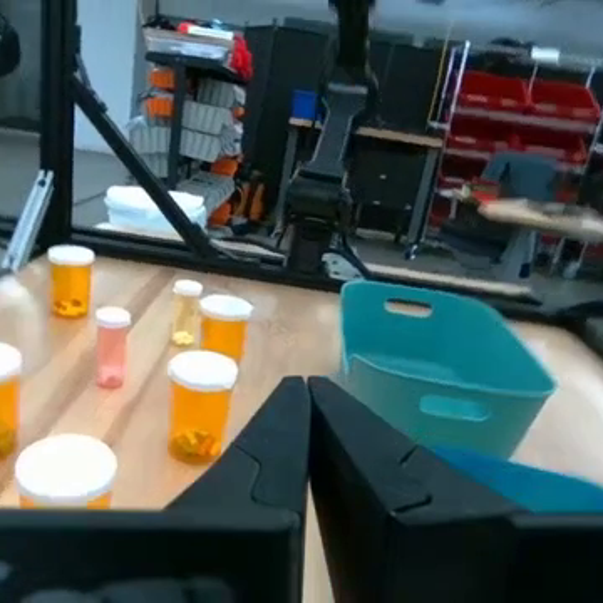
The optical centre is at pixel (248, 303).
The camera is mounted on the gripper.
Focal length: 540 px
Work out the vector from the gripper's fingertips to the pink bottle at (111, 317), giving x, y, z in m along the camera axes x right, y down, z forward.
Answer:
(-0.120, -0.008, 0.318)
